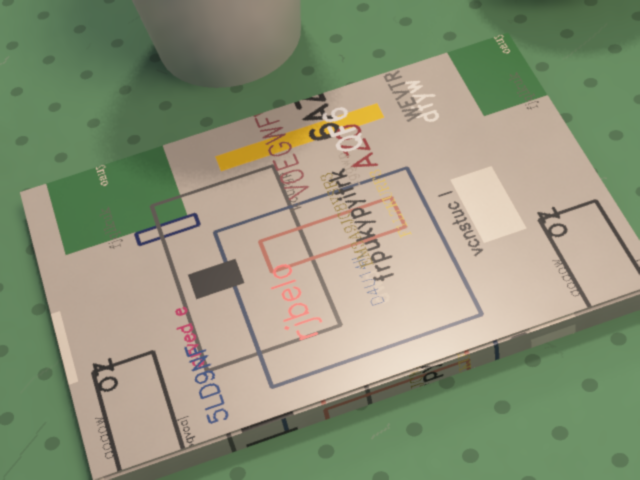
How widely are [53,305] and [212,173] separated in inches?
2.89

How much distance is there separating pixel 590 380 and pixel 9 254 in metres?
0.206

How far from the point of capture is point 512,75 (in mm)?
527

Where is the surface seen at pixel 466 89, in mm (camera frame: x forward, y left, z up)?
(526, -52, 54)

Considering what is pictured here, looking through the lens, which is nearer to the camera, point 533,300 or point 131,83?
point 533,300

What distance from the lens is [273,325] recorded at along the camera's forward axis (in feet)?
1.541

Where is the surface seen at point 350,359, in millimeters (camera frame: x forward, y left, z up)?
(457, -9, -37)

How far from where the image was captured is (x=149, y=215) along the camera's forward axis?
0.507 m

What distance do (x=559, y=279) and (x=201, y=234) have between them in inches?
4.76

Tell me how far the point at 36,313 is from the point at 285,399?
0.100 meters

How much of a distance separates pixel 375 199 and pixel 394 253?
0.025 meters

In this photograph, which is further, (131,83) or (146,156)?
(131,83)

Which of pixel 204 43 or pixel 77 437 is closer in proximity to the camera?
pixel 77 437

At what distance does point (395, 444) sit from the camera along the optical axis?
446mm

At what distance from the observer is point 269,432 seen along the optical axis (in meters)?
0.451

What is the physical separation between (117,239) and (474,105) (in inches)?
5.24

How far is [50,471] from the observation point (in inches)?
17.99

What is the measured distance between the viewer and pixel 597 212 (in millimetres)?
481

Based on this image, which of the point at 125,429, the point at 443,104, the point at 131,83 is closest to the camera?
the point at 125,429

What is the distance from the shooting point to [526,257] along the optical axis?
0.473 m

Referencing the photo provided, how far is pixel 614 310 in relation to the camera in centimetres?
46.1

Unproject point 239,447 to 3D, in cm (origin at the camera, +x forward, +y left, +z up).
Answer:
(45.2, 2.5, -6.3)

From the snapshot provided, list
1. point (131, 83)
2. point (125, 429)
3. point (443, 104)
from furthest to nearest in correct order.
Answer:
point (131, 83), point (443, 104), point (125, 429)
